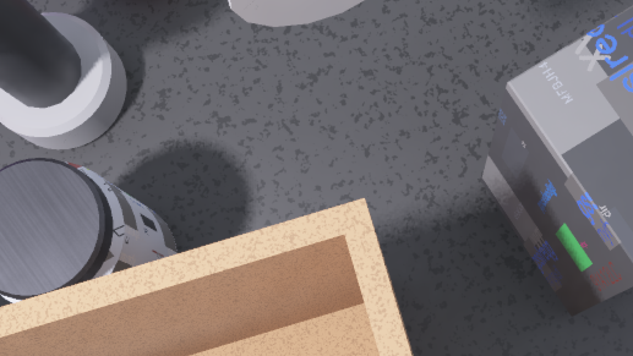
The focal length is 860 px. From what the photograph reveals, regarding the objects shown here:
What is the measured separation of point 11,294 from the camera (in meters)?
0.412

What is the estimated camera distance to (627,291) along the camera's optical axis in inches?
19.31

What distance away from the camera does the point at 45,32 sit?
1.580 feet

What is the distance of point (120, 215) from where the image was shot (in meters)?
0.434

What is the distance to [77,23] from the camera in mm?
535

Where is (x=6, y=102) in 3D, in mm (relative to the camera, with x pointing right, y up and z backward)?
(-183, 44, -528)

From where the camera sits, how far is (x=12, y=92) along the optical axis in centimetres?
50.0

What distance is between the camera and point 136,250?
0.452 m

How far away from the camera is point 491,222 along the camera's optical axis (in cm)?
51.0

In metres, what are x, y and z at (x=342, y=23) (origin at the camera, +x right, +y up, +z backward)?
(0.017, 0.097, -0.552)

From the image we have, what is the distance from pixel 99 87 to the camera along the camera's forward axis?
524 mm

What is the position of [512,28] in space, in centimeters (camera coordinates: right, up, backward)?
(12.2, 9.3, -53.8)
